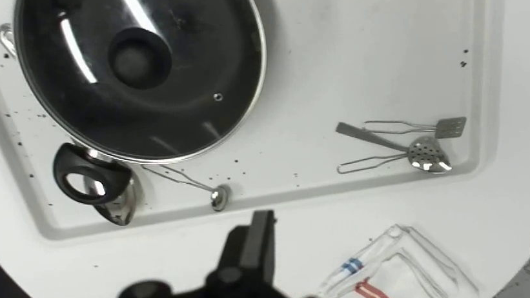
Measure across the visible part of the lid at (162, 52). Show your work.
Real span ≈ 24.7 cm
Opposite edges: (15, 52), (261, 52)
Span in the image = 261 − 15 = 246 px
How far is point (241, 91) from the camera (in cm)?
53.7
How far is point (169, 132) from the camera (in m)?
0.565
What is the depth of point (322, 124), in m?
0.622
